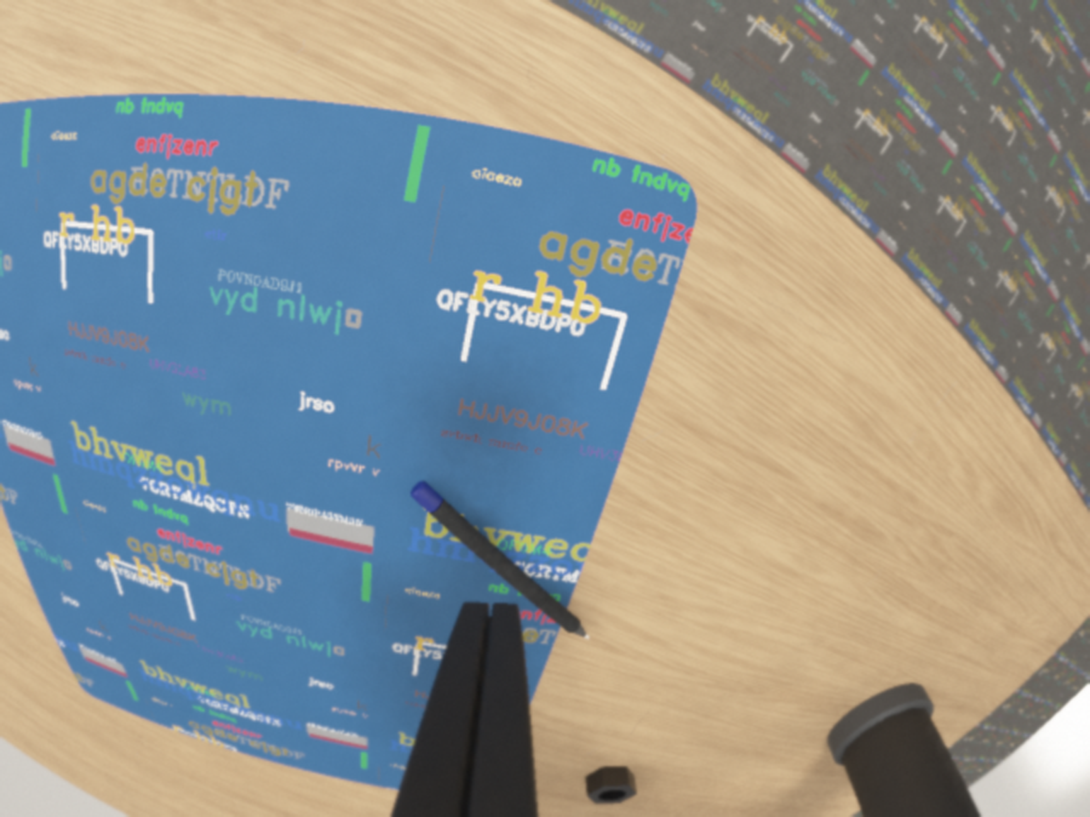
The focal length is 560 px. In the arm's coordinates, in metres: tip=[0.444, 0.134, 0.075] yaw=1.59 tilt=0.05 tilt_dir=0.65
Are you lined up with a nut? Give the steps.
Nut: at (610, 780)
Spot straight below the gripper: (505, 405)
Error right in the picture ≈ 0.067 m
Error up in the picture ≈ -0.281 m
Picture right, in the arm's axes = (cos(yaw), sin(yaw)) = (cos(1.59), sin(1.59)) = (-0.019, 1.000)
Picture up, in the arm's axes = (-sin(yaw), cos(yaw)) = (-1.000, -0.019)
Move = error right · picture right + error up · picture up = 0.067 · (-0.019, 1.000) + (-0.281) · (-1.000, -0.019) = (0.280, 0.072) m
Goal = tip + move = (0.444, 0.134) + (0.280, 0.072) = (0.724, 0.206) m
Length of the move = √(0.280² + 0.072²) = 0.289 m
Lined up (within 0.02 m)? 0.289 ≥ 0.02, so no
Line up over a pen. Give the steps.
Pen: at (494, 557)
Spot straight below the gripper: (505, 405)
Error right in the picture ≈ -0.005 m
Error up in the picture ≈ -0.069 m
Picture right, in the arm's axes = (cos(yaw), sin(yaw)) = (cos(1.59), sin(1.59)) = (-0.019, 1.000)
Picture up, in the arm's axes = (-sin(yaw), cos(yaw)) = (-1.000, -0.019)
Move = error right · picture right + error up · picture up = -0.005 · (-0.019, 1.000) + (-0.069) · (-1.000, -0.019) = (0.069, -0.004) m
Goal = tip + move = (0.444, 0.134) + (0.069, -0.004) = (0.513, 0.130) m
Length of the move = √(0.069² + (-0.004)²) = 0.069 m
Lined up before the move (within 0.02 m)? 0.069 ≥ 0.02, so no
